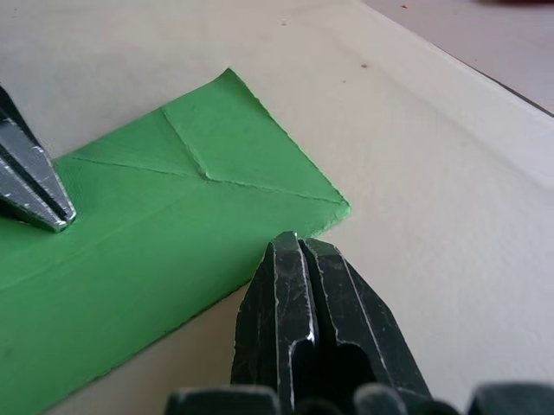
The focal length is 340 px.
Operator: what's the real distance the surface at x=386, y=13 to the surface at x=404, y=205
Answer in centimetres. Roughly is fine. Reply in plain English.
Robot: That's roughly 14 cm.
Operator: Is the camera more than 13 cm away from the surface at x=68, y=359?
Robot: no
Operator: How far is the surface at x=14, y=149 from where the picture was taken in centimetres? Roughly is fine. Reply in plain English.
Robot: Maybe 9 cm.
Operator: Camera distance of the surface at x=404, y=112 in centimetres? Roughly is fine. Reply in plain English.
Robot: It's roughly 15 cm from the lens.
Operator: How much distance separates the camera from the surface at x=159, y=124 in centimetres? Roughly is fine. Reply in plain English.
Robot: I'd estimate 13 cm.
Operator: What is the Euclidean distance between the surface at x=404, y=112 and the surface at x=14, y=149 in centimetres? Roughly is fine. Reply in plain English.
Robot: It comes to 14 cm.
